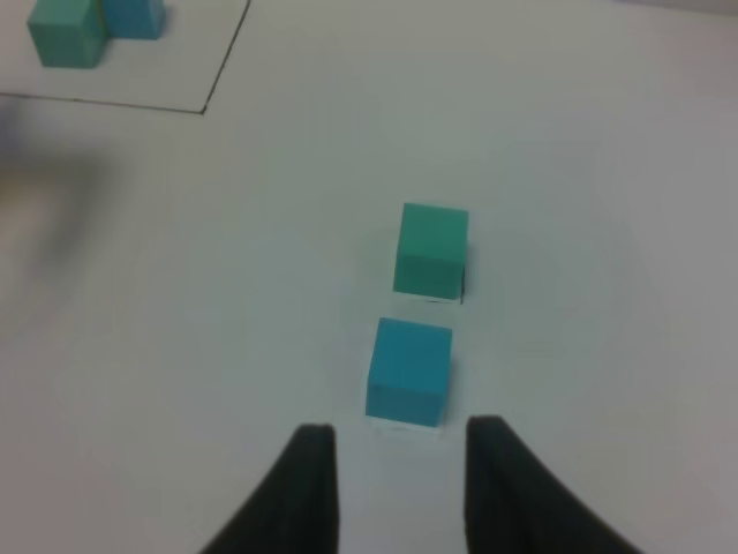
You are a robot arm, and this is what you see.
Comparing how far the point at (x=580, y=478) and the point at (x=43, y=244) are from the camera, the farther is the point at (x=43, y=244).
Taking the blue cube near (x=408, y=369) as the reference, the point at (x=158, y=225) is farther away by 10.6 cm.
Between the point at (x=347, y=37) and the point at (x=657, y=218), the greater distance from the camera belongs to the point at (x=347, y=37).
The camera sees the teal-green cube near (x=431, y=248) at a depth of 41.4 cm.
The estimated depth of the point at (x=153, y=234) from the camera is 46.5 cm.
